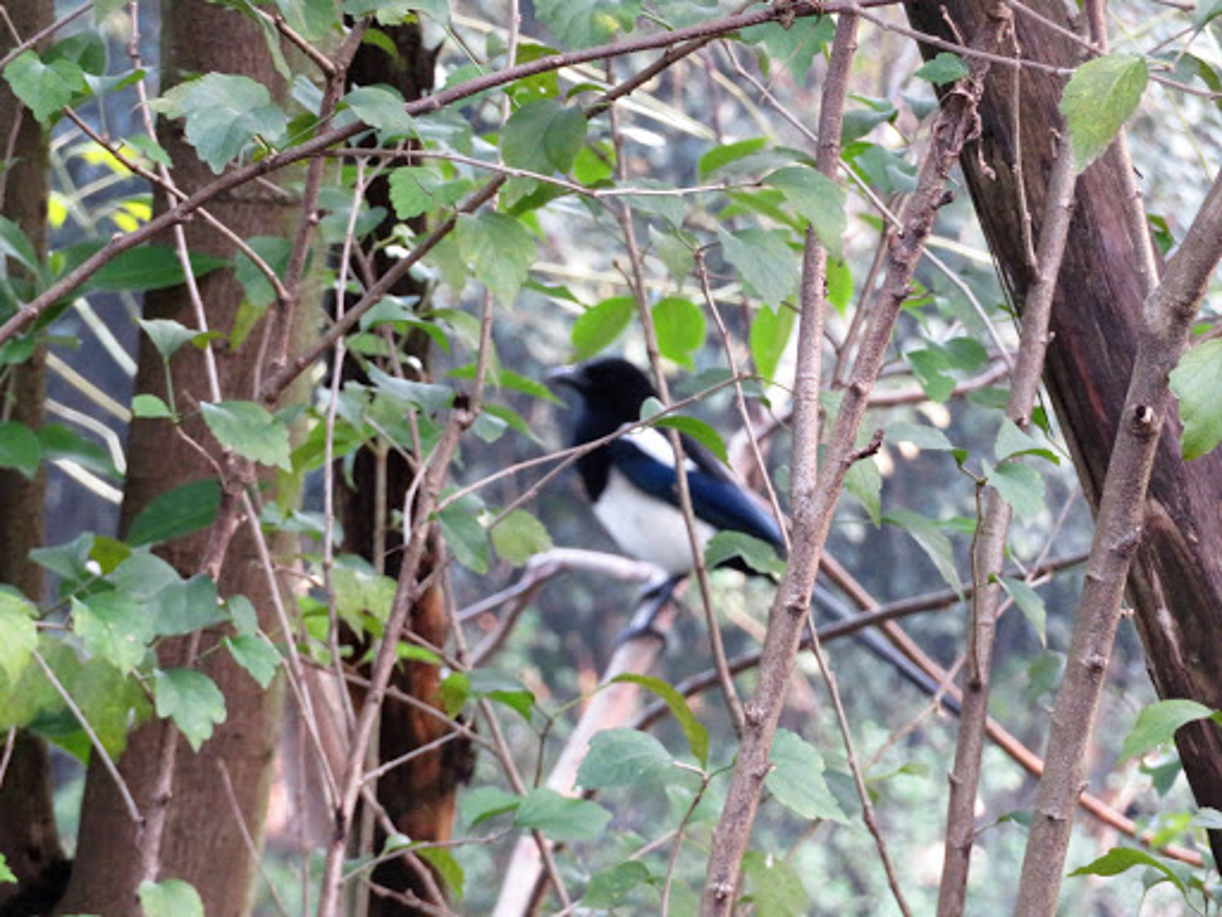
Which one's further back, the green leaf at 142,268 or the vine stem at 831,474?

The green leaf

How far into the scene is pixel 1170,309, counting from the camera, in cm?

About 149.8 cm

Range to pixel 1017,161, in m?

About 1.630 m

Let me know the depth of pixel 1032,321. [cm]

About 163.2 cm

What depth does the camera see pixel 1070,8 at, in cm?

About 169.9 cm

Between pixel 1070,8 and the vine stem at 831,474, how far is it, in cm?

About 42.8 cm

